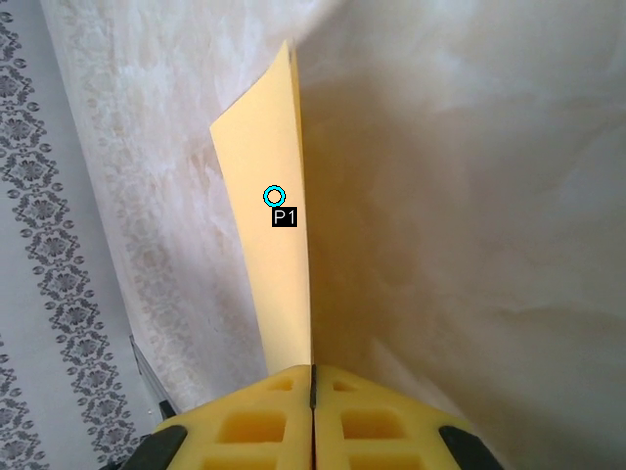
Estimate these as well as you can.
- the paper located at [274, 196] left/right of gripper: Left
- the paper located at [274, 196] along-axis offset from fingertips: 5.1 cm
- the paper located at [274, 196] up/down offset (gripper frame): 3.0 cm up
